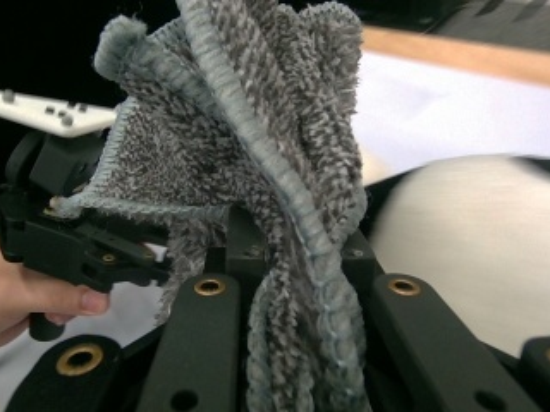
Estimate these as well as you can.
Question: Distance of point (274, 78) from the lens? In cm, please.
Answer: Depth: 8.3 centimeters.

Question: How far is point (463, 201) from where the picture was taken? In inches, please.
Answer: Around 11.1 inches.

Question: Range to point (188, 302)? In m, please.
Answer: Maybe 0.067 meters.

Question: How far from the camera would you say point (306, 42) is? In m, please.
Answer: Maybe 0.093 meters.

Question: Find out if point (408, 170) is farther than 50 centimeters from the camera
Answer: no

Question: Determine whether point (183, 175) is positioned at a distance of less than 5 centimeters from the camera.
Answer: no

